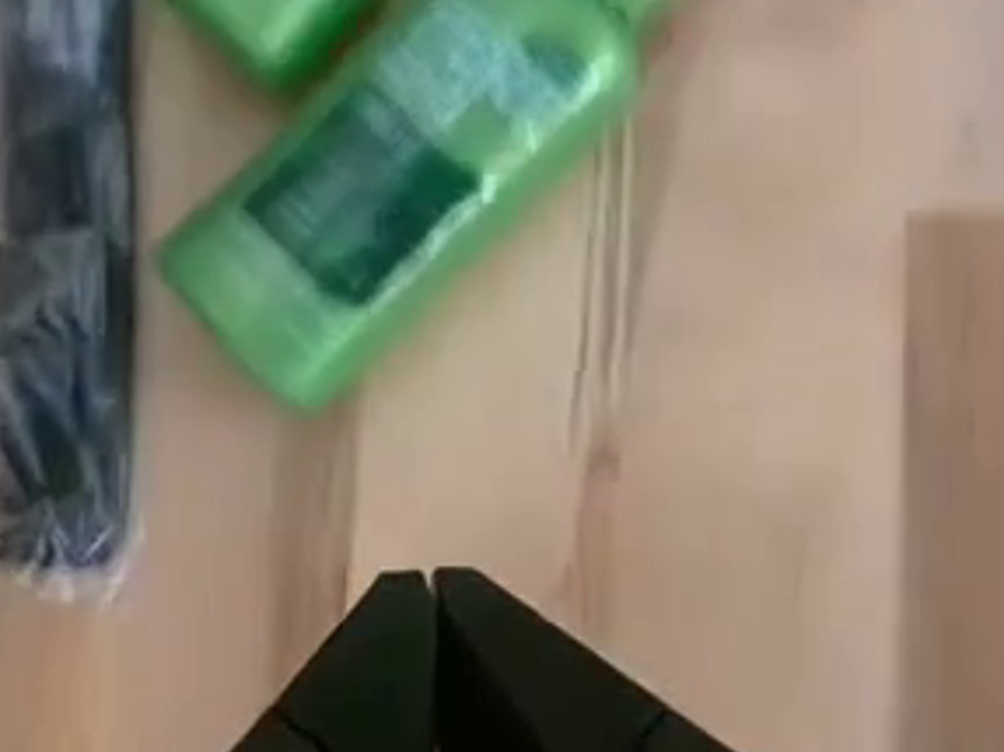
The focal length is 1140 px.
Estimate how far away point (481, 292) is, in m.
0.201
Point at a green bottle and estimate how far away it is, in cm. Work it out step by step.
Position in the image: (481, 96)
Opposite edges: (368, 44), (526, 207)
Apparent size = sqrt((526 - 368)^2 + (207 - 44)^2) = 227 px
Real size: about 3.6 cm
Distance from the camera = focal length * real size / apparent size = 1140 * 3.6 / 227 = 18.1 cm
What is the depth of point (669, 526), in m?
0.193
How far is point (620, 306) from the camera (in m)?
0.198
